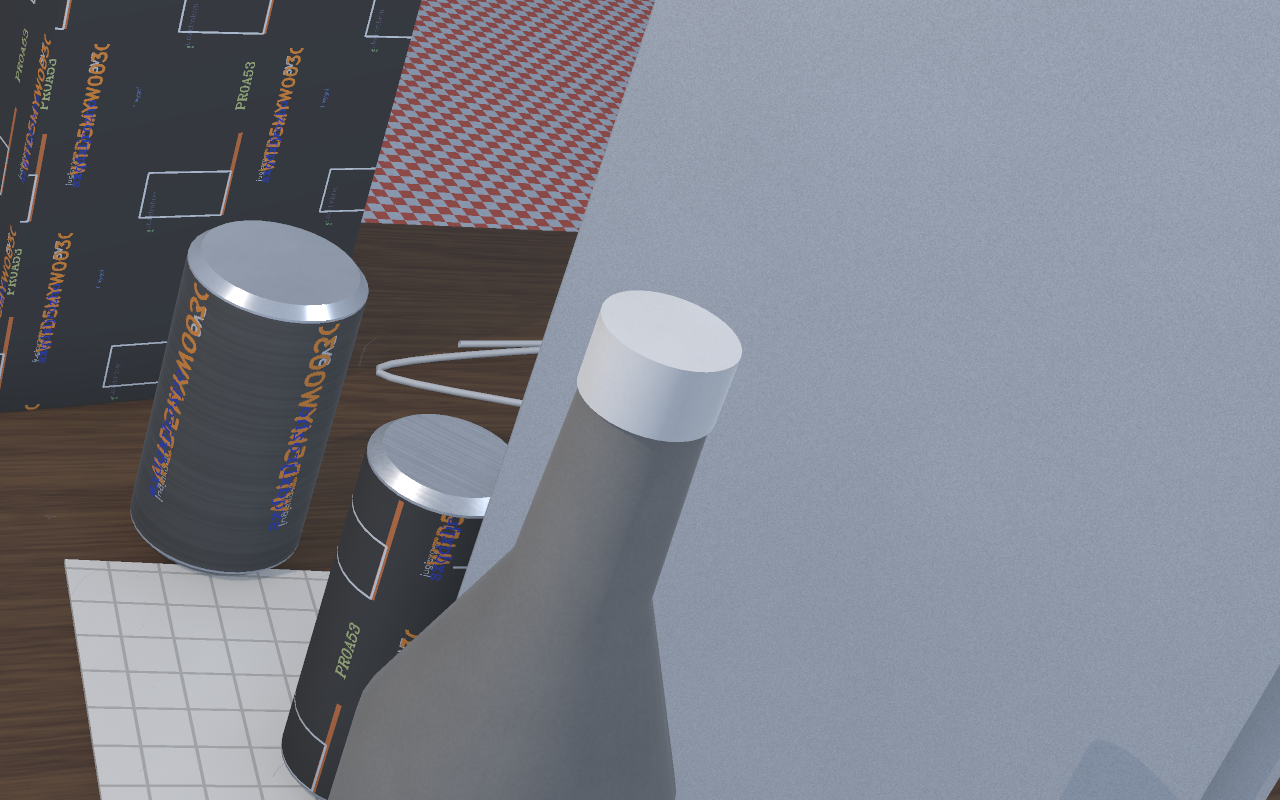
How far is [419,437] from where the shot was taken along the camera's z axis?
0.677 meters

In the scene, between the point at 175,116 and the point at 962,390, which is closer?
the point at 962,390

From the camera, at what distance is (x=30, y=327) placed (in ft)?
2.739

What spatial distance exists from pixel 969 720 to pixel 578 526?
0.564 ft

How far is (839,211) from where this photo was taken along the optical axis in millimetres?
530

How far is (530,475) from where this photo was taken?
1.966 feet

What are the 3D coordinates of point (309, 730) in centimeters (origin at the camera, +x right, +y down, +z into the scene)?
(-11.0, 11.0, 70.8)

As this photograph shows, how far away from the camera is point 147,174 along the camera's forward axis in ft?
2.702

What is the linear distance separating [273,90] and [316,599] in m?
0.200

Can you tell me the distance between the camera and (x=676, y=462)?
1.418ft

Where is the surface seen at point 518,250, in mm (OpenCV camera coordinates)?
(-63, -78, 1108)

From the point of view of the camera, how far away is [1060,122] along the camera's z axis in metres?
0.497

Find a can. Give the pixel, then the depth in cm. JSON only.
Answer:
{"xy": [246, 396], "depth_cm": 75.9}

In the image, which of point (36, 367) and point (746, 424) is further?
point (36, 367)

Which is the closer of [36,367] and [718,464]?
[718,464]

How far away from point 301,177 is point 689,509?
0.346 meters

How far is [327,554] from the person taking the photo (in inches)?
33.05

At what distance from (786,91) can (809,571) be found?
13.1 cm
